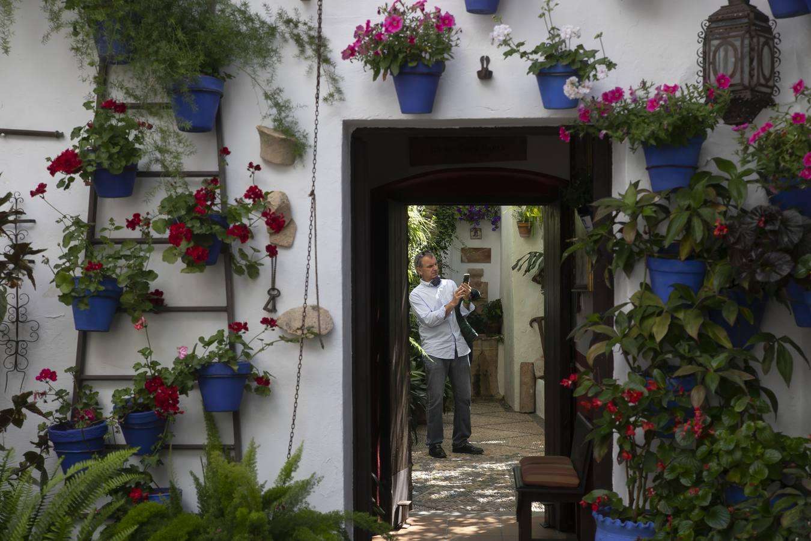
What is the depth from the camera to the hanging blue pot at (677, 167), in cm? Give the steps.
Edge pixels: (643, 151), (703, 140)
True span across the line of sight: about 22.5 cm
Span in the image = sqrt((703 - 643)^2 + (151 - 140)^2) = 61 px
Focal length: about 850 px
Depth = focal length * true span / span in the image = 850 * 22.5 / 61 = 313.5 cm
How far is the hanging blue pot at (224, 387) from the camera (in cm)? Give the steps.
Edge pixels: (198, 372), (250, 372)
True span across the line of sight: about 19.9 cm
Span in the image = 250 - 198 = 52 px
Depth = focal length * true span / span in the image = 850 * 19.9 / 52 = 325.3 cm
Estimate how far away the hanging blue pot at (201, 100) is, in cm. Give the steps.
Edge pixels: (199, 75), (199, 132)
True span across the line of sight: about 21.5 cm
Span in the image = 132 - 75 = 57 px
Depth = focal length * true span / span in the image = 850 * 21.5 / 57 = 320.6 cm
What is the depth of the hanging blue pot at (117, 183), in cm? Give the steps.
Edge pixels: (92, 180), (135, 180)
True span across the line of sight: about 16.5 cm
Span in the image = 135 - 92 = 43 px
Depth = focal length * true span / span in the image = 850 * 16.5 / 43 = 326.2 cm
